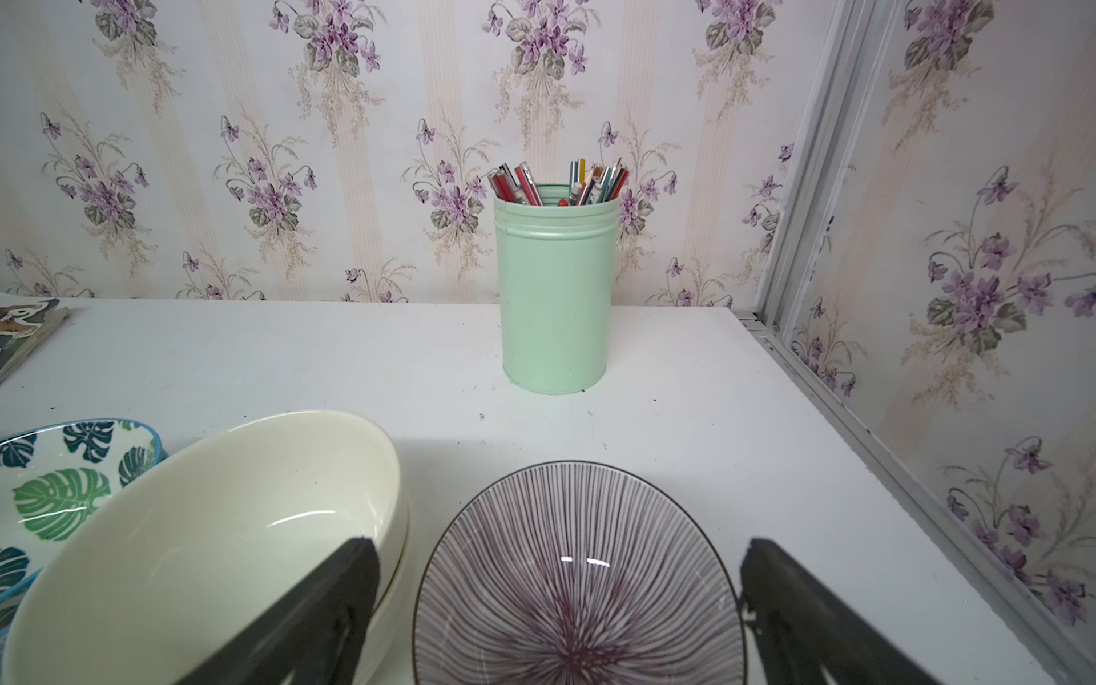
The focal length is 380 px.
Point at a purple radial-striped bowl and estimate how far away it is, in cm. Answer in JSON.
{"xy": [576, 583], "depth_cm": 18.1}
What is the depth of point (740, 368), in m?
0.392
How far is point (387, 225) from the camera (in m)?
0.501
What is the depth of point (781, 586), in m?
0.080
